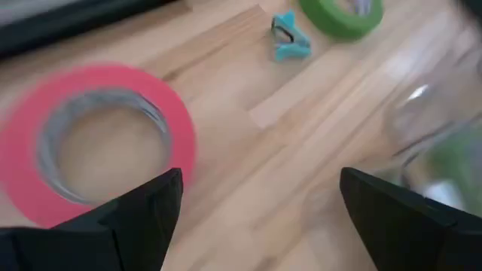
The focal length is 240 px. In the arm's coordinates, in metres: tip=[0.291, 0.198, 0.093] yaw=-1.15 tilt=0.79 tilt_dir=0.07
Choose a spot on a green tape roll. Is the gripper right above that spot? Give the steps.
Green tape roll: pixel (343, 25)
Going straight down, the gripper lands at: (214, 205)
Error right in the image ≈ 0.142 m
Error up in the image ≈ 0.212 m
Image right, in the arm's axes = (cos(yaw), sin(yaw)) = (cos(-1.15), sin(-1.15)) = (0.408, -0.913)
Image up, in the arm's axes = (-sin(yaw), cos(yaw)) = (0.913, 0.408)
Move = error right · image right + error up · image up = 0.142 · (0.408, -0.913) + 0.212 · (0.913, 0.408) = (0.251, -0.043) m
New position = tip + move = (0.291, 0.198) + (0.251, -0.043) = (0.542, 0.155) m
Length of the move = √(0.251² + (-0.043)²) = 0.255 m
Lined up (within 0.02 m)? 0.255 ≥ 0.02, so no
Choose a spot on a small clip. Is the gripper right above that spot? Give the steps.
Small clip: pixel (294, 46)
Going straight down, the gripper lands at: (214, 205)
Error right in the image ≈ 0.073 m
Error up in the image ≈ 0.166 m
Image right, in the arm's axes = (cos(yaw), sin(yaw)) = (cos(-1.15), sin(-1.15)) = (0.408, -0.913)
Image up, in the arm's axes = (-sin(yaw), cos(yaw)) = (0.913, 0.408)
Move = error right · image right + error up · image up = 0.073 · (0.408, -0.913) + 0.166 · (0.913, 0.408) = (0.181, 0.001) m
New position = tip + move = (0.291, 0.198) + (0.181, 0.001) = (0.472, 0.199) m
Length of the move = √(0.181² + 0.001²) = 0.181 m
Lined up (within 0.02 m)? 0.181 ≥ 0.02, so no
